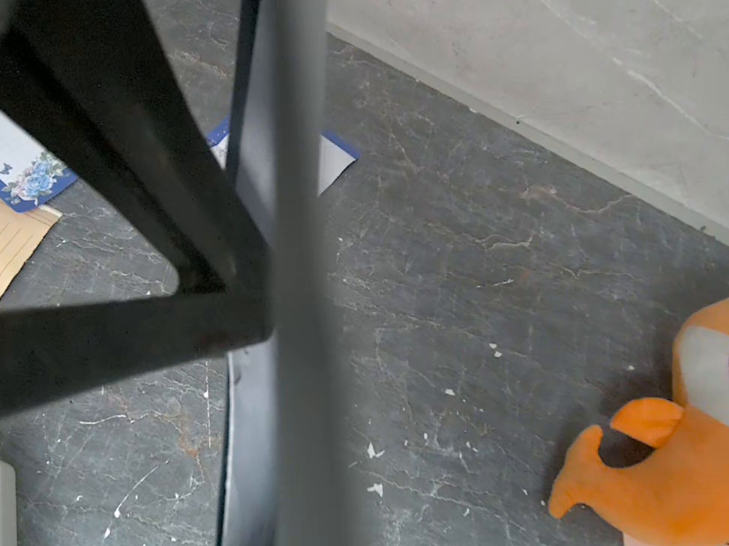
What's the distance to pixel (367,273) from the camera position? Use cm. About 42.7 centimeters from the camera.
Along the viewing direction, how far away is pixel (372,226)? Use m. Roughly 0.447 meters from the viewpoint.
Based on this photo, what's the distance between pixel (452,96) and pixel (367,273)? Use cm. 22.1 centimeters or so.
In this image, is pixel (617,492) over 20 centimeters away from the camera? Yes.
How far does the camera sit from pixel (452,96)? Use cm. Roughly 54.1 centimeters from the viewpoint.
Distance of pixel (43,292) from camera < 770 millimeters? Yes.
